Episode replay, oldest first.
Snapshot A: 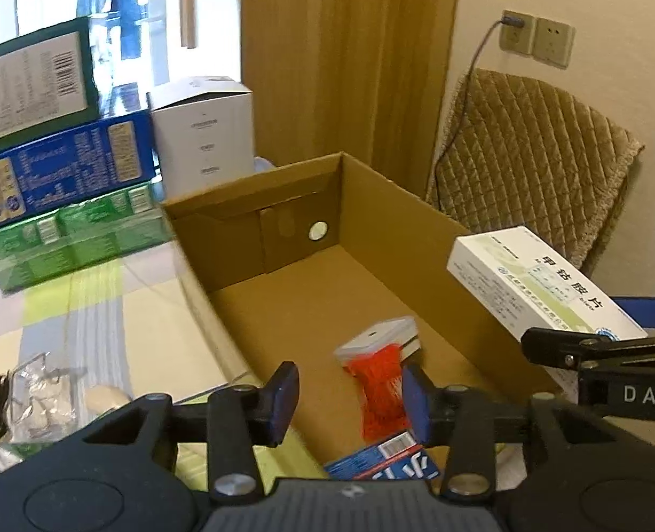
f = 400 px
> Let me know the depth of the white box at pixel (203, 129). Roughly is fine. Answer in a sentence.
The z-distance from the camera to the white box at pixel (203, 129) is 18 inches.
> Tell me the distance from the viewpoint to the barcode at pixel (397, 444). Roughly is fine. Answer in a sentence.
The z-distance from the camera to the barcode at pixel (397, 444) is 10 inches.
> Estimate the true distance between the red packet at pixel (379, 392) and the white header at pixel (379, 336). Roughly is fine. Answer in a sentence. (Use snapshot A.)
The segment joining the red packet at pixel (379, 392) and the white header at pixel (379, 336) has a length of 2 inches.
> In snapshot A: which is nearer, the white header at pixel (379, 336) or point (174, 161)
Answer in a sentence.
Out of the white header at pixel (379, 336) and point (174, 161), closest to the camera is the white header at pixel (379, 336).
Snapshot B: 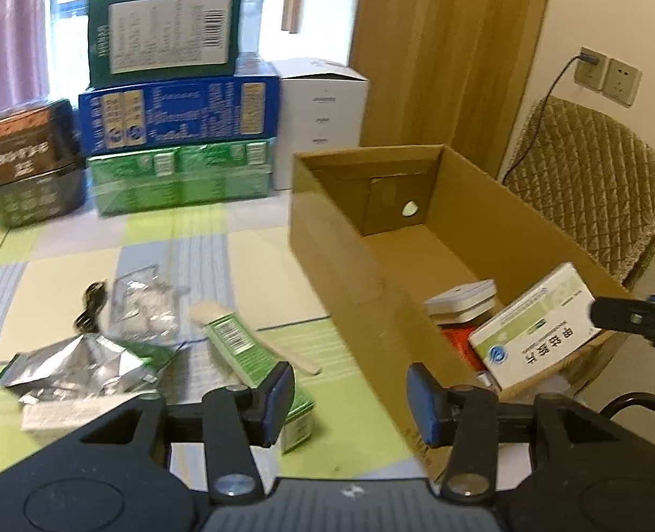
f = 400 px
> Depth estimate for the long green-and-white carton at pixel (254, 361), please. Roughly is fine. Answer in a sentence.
The long green-and-white carton at pixel (254, 361) is at a depth of 12 inches.
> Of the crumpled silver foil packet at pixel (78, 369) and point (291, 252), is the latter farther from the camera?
yes
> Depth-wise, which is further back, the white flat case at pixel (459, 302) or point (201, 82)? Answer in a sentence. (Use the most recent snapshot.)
Between the white flat case at pixel (459, 302) and point (201, 82), the more distant from the lens is point (201, 82).
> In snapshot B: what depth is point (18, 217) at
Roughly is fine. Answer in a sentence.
The distance from the camera to point (18, 217) is 18 inches.
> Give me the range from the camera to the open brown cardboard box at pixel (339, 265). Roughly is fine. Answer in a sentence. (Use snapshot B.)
The open brown cardboard box at pixel (339, 265) lies at roughly 14 inches from the camera.
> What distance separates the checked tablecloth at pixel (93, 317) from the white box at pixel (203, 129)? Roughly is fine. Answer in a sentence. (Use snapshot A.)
The 3D distance between the checked tablecloth at pixel (93, 317) and the white box at pixel (203, 129) comes to 10 inches.
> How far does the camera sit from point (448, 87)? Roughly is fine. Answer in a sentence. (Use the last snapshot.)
The distance from the camera to point (448, 87) is 31 inches.
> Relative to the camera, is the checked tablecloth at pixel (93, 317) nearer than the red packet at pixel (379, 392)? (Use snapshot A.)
no
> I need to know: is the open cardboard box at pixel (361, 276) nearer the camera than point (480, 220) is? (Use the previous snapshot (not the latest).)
yes
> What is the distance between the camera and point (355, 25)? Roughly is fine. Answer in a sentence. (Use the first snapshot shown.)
Looking through the camera, point (355, 25) is about 26 inches away.
